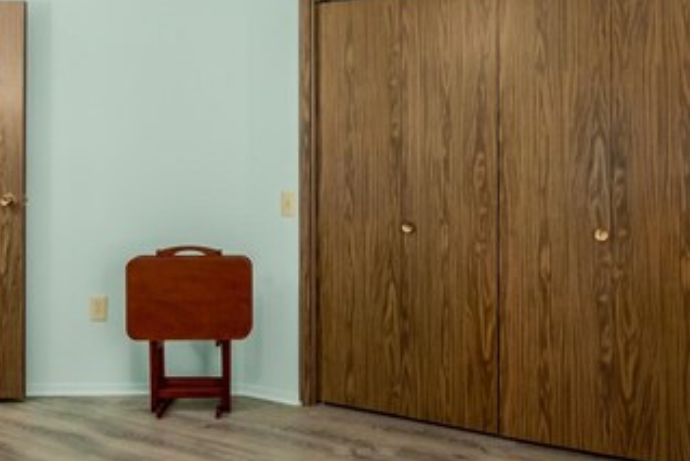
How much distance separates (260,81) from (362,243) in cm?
90

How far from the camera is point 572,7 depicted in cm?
285

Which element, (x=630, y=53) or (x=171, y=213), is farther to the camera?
(x=171, y=213)

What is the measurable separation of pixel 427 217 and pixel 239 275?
2.73 feet

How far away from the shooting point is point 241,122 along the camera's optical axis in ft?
11.0

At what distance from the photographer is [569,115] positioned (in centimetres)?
289

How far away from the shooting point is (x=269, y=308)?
3404 millimetres

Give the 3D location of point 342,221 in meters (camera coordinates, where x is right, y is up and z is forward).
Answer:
(-0.02, 0.04, 3.28)

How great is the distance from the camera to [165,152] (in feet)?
10.9

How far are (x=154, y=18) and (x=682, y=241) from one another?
2.36m

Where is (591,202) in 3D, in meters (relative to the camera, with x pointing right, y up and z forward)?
(0.90, 0.12, 2.89)

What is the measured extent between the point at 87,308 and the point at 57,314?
15cm

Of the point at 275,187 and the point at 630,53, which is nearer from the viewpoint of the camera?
the point at 630,53

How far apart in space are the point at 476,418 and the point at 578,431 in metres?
0.37

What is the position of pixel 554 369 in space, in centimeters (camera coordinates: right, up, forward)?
(77, -52, 300)

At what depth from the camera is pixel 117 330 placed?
11.0 feet

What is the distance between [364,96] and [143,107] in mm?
1044

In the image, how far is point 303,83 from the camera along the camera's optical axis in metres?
3.25

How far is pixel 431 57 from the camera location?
307 cm

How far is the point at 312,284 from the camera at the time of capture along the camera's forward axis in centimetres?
333
